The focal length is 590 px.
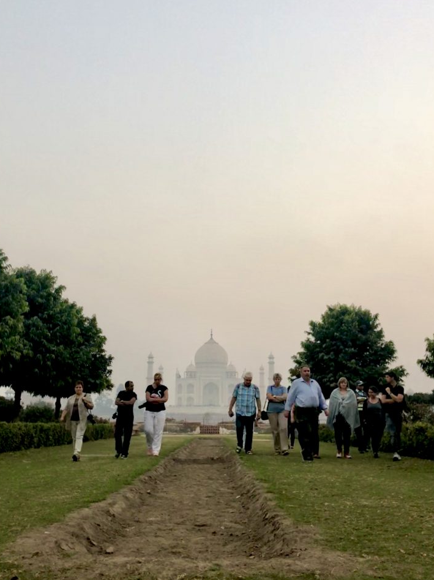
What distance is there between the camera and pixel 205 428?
221 ft

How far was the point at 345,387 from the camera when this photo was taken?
14622 millimetres

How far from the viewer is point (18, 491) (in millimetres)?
9044

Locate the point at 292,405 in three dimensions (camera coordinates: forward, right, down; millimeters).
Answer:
(13862, 1777, 2698)

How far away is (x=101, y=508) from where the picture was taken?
749 centimetres

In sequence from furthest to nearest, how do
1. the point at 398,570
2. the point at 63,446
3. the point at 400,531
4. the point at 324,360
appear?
the point at 324,360, the point at 63,446, the point at 400,531, the point at 398,570

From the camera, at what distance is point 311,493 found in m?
8.33

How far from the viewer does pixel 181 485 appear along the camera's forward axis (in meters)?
11.3

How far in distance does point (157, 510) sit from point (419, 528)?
398 cm

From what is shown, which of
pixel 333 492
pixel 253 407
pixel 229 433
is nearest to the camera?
pixel 333 492

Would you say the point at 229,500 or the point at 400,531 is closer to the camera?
the point at 400,531

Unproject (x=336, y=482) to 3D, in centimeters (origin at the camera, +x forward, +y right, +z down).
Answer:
(945, 192, 308)

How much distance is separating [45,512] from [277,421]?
961 cm

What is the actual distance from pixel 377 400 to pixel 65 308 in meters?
22.5

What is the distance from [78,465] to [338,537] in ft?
29.9

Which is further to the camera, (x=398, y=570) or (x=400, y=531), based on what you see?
(x=400, y=531)

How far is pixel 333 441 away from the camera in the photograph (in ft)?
84.8

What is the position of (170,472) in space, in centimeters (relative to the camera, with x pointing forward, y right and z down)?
(1373, -108, 424)

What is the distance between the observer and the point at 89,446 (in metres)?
22.9

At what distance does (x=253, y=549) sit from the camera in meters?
5.92

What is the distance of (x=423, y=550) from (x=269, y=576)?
1.48m

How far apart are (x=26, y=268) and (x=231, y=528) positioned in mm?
29156

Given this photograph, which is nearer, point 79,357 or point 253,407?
point 253,407
